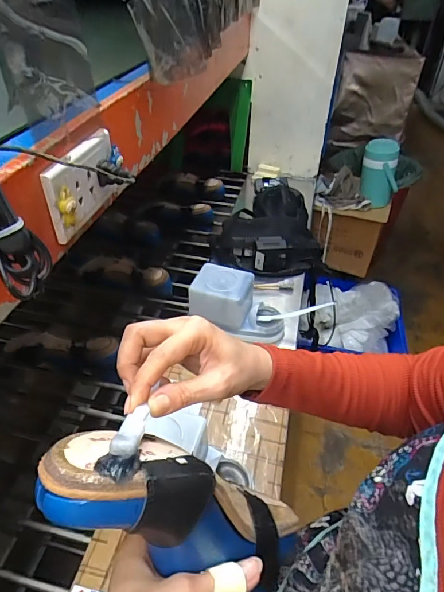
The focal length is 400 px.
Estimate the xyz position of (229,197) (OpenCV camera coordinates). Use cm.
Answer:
(2.8, -35.1, 143.6)

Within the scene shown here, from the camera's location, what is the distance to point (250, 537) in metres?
0.29

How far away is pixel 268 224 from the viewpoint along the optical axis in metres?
1.02

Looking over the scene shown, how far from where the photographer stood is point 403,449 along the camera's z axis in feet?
0.88

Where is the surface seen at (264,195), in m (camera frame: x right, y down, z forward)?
(0.126, -0.302, 1.204)

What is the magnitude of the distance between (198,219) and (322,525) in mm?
955

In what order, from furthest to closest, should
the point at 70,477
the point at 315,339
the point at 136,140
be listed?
the point at 315,339 → the point at 136,140 → the point at 70,477

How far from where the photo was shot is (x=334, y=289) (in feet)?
5.52

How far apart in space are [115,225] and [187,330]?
0.89m

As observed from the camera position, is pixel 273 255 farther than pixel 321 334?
No

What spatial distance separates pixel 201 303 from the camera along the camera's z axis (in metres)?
0.79

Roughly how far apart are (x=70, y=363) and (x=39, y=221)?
1.523 ft

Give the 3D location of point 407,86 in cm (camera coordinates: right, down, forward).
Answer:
(102.3, -116.0, 222.4)

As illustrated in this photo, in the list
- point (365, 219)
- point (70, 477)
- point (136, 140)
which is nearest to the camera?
point (70, 477)

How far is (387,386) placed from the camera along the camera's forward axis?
0.41 metres

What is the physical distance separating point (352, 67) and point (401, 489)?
238.6 cm

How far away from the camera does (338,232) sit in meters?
1.56

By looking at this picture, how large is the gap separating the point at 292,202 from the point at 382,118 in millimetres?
1519

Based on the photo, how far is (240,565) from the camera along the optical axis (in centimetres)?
26.8

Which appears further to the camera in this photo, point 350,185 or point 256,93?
point 350,185

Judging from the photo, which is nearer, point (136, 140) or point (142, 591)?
point (142, 591)

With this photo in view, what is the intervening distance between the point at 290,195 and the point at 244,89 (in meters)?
0.39

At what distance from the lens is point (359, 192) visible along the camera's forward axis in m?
1.50
